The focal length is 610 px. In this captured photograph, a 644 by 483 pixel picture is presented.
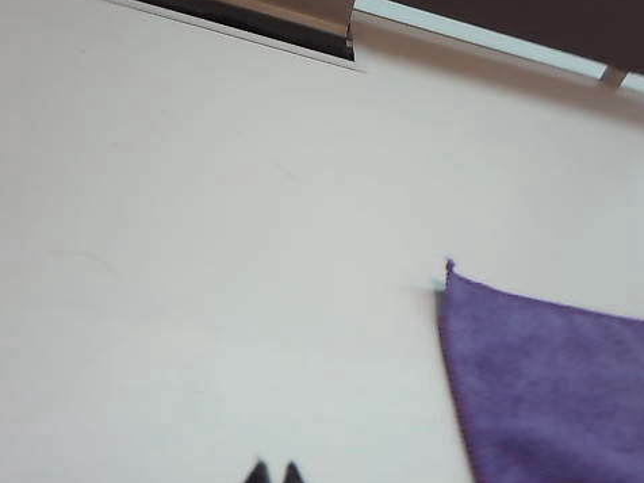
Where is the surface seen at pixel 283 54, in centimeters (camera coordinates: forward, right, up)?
(50.6, -3.2, 15.4)

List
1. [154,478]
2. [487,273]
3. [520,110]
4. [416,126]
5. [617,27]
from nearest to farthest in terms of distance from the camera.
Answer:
[154,478] < [487,273] < [416,126] < [520,110] < [617,27]

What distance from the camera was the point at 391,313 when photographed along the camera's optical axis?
0.30m

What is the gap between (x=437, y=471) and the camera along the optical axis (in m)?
0.24

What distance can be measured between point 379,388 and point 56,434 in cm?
12.8

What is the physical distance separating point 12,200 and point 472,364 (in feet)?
0.74

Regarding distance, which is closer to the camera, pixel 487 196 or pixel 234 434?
pixel 234 434

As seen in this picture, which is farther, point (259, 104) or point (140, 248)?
point (259, 104)

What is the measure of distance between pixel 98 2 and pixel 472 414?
0.41 metres

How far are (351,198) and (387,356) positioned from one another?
0.401 feet

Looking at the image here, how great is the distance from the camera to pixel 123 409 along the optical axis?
8.83 inches

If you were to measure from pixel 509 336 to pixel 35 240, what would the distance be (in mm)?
223

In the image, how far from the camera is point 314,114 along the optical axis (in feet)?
1.46

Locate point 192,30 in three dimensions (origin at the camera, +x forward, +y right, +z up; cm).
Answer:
(49.4, -10.3, 16.9)

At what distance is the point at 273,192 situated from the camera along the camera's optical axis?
0.35 meters

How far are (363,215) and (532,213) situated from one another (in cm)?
13.5

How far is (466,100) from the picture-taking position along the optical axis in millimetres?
542

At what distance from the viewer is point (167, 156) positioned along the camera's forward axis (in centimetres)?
35.1

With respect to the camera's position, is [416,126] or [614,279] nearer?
[614,279]

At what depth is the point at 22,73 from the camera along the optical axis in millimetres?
375

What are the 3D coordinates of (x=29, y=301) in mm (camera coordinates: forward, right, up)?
(249, -117, -24)

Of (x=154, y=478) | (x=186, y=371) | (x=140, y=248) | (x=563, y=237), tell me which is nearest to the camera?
(x=154, y=478)

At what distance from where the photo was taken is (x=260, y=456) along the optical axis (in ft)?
0.74
